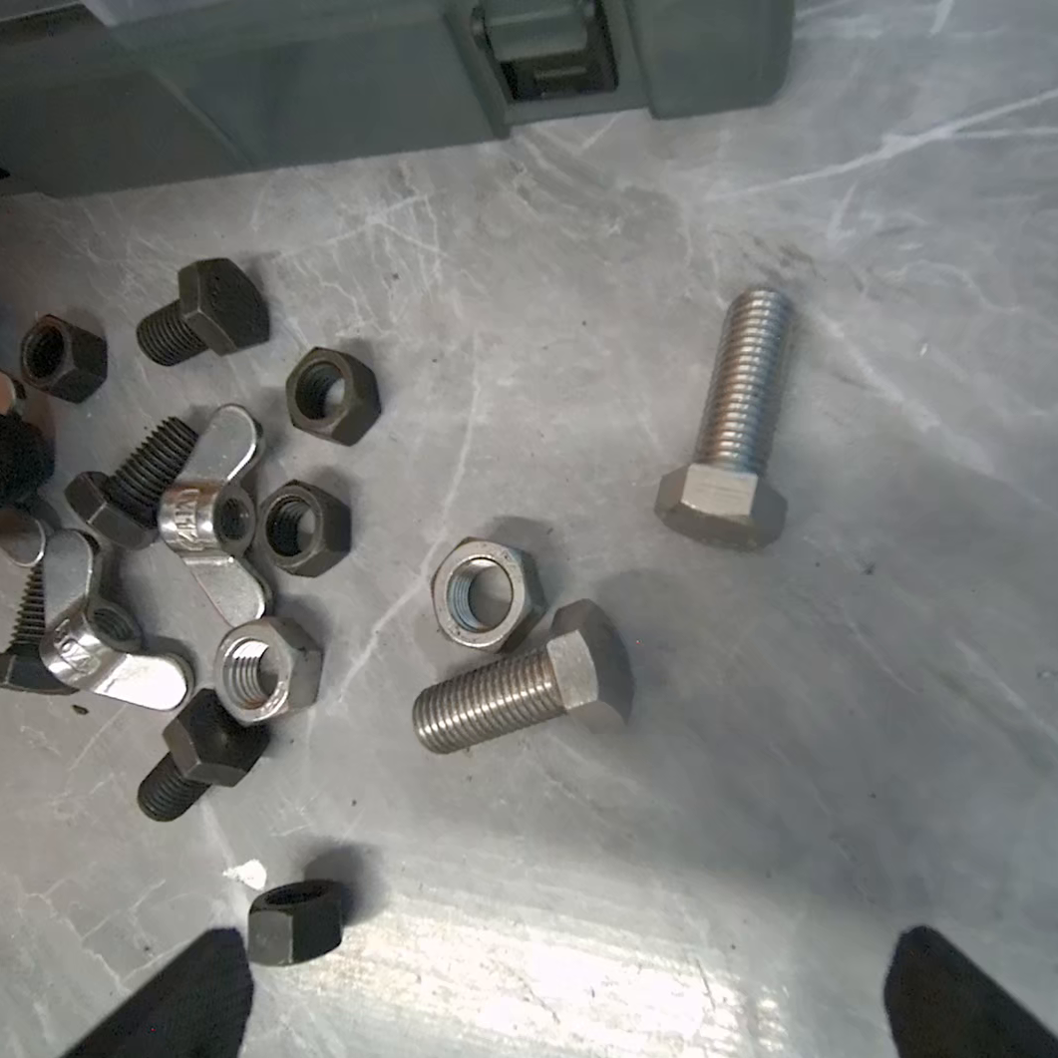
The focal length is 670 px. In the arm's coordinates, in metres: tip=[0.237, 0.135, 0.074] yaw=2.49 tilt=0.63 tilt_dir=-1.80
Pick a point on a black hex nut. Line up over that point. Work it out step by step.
Black hex nut: pixel (295, 923)
Where the gripper would land: (636, 843)
Offset right in the picture ≈ -0.075 m
Offset up in the picture ≈ -0.017 m
Picture right, in the arm's axes = (cos(yaw), sin(yaw)) = (cos(2.49), sin(2.49)) = (-0.795, 0.606)
Picture up, in the arm's axes = (-sin(yaw), cos(yaw)) = (-0.606, -0.795)
Move = offset right × picture right + offset up × picture up = -0.075 × (-0.795, 0.606) + (-0.017) × (-0.606, -0.795) = (0.070, -0.032) m
Goal = tip + move = (0.237, 0.135) + (0.070, -0.032) = (0.307, 0.103) m
Length of the move = √(0.070² + (-0.032)²) = 0.077 m
Already lined up (within 0.02 m)? 0.077 ≥ 0.02, so no
